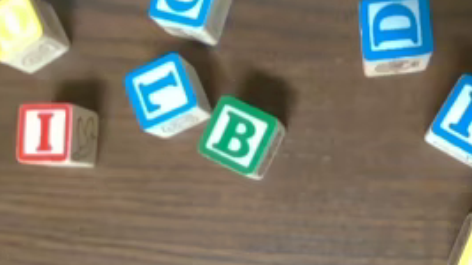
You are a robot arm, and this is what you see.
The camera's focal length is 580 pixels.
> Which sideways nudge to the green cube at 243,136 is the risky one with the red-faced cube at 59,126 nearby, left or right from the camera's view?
left
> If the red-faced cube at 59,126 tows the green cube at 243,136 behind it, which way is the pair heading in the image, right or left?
left
